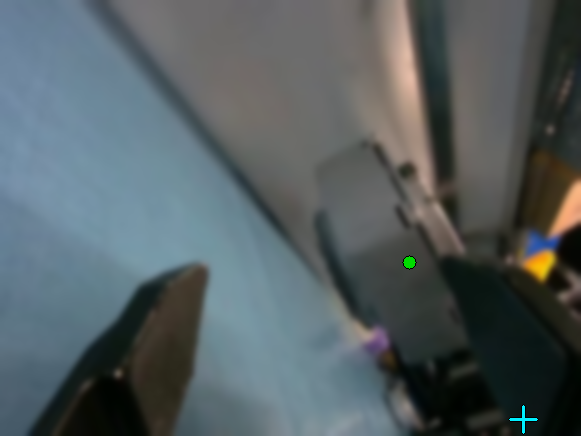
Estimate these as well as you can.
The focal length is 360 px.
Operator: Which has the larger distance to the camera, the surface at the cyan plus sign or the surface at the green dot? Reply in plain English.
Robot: I'd go with the surface at the green dot.
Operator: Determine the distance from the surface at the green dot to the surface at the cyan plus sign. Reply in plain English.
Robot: approx 5.0 cm
